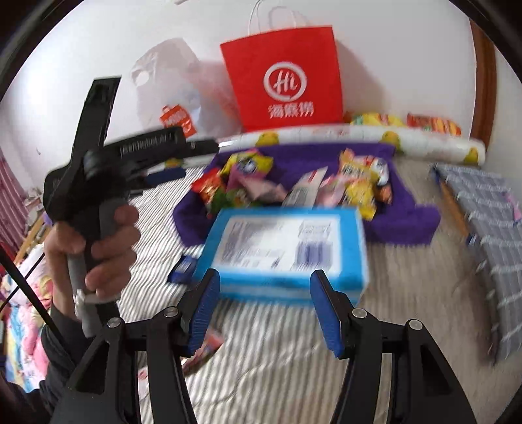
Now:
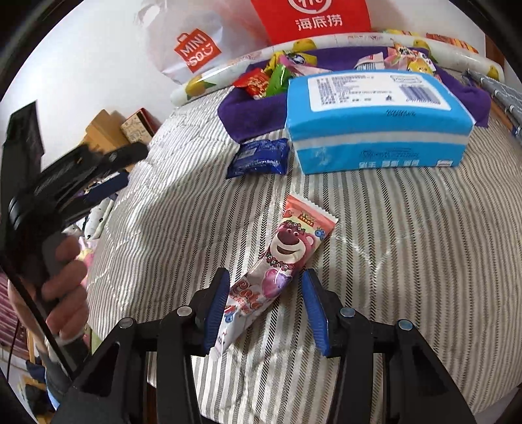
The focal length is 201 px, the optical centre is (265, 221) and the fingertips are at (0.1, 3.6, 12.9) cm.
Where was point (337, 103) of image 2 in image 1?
[230, 265]
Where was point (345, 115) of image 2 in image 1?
[232, 279]
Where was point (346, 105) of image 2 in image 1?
[235, 269]
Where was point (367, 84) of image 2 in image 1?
[269, 239]
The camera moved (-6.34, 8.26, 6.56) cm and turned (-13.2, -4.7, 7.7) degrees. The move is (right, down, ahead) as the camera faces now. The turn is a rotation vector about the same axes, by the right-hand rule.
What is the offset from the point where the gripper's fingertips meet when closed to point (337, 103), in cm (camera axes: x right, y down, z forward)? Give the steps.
Same point in image 1: (230, 265)
Lens distortion: too large to triangulate
Depth by eye: about 11.6 cm
Right of the camera: about 5.0 cm
Down from the camera: about -8.2 cm
Offset = (right, down, depth) - fingertips = (5.0, -8.2, 11.6) - (0.1, 3.6, 12.9) = (4.9, -11.8, -1.3) cm
If I closed now, would that point be between the fingertips? no
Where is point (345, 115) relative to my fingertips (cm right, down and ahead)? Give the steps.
Same point in image 1: (232, 279)
Lens distortion: too large to triangulate
Depth by eye: about 11.2 cm
Right of the camera: about 5.3 cm
Down from the camera: about -7.0 cm
Offset = (right, down, depth) - fingertips = (5.3, -7.0, 11.2) - (0.1, 3.6, 12.9) = (5.2, -10.6, -1.7) cm
If I closed now, would that point be between the fingertips? no
